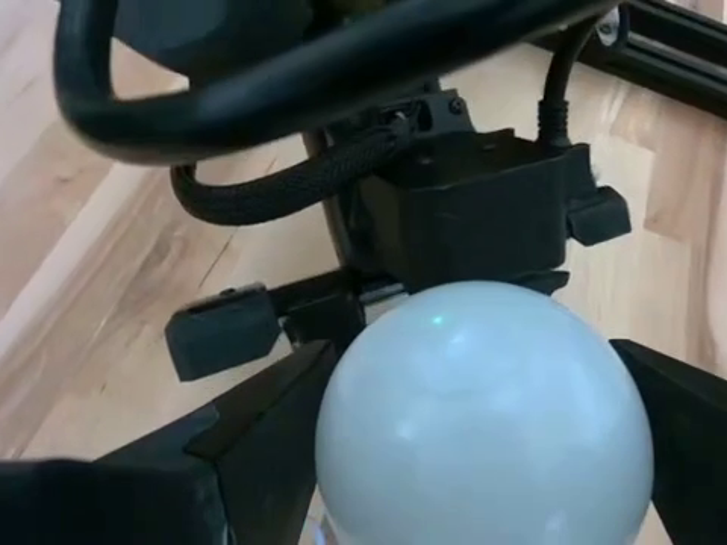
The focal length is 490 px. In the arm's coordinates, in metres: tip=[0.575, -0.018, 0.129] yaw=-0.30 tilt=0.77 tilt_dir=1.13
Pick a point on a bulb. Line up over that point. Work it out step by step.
Bulb: pixel (486, 448)
Going straight down, the gripper lands at: (472, 356)
Gap right in the image ≈ -0.003 m
Gap up in the image ≈ -0.021 m
Image right, in the arm's axes = (cos(yaw), sin(yaw)) = (cos(-0.30), sin(-0.30)) = (0.955, -0.296)
Image up, in the arm's axes = (-sin(yaw), cos(yaw)) = (0.296, 0.955)
Move = gap right × image right + gap up × image up = -0.003 × (0.955, -0.296) + (-0.021) × (0.296, 0.955) = (-0.009, -0.019) m
Goal = tip + move = (0.575, -0.018) + (-0.009, -0.019) = (0.566, -0.037) m
Distance to move = √((-0.009)² + (-0.019)²) = 0.021 m
Lined up already (within 0.02 m)? 0.021 ≥ 0.02, so no
